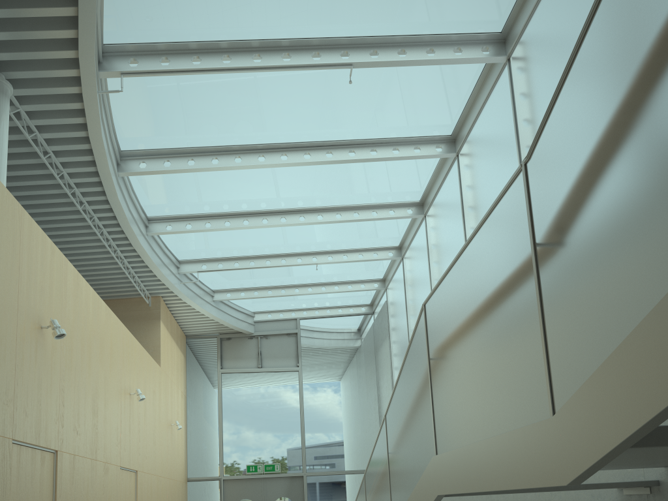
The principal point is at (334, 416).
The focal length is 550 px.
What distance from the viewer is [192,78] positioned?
5.89m

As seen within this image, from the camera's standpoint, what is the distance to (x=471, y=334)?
279 cm

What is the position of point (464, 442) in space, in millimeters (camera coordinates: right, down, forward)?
(696, 140, 2951)

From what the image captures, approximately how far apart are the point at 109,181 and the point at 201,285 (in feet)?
16.2

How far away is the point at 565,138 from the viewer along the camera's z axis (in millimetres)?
1845

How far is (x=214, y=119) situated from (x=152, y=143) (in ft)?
2.98

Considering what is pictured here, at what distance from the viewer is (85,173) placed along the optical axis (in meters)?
6.62

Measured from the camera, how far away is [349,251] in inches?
425

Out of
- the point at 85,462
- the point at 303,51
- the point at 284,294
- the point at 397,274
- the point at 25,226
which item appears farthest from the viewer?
the point at 284,294

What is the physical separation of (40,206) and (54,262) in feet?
7.30

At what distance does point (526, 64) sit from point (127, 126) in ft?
14.6

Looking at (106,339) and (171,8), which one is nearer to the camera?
(171,8)

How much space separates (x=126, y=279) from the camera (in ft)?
32.1

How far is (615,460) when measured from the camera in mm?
2449

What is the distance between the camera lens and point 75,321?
6.11 meters

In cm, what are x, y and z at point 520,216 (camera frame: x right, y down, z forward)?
(74, -80, 220)

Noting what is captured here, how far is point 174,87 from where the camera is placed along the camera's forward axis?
19.6 ft

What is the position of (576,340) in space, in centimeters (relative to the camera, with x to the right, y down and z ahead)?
(80, -25, 182)

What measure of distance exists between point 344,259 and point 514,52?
17.6 feet

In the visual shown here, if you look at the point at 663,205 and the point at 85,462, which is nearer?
the point at 663,205

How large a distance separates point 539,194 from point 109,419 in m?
6.38

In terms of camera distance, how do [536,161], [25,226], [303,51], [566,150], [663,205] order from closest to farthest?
[663,205], [566,150], [536,161], [25,226], [303,51]

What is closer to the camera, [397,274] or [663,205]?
[663,205]
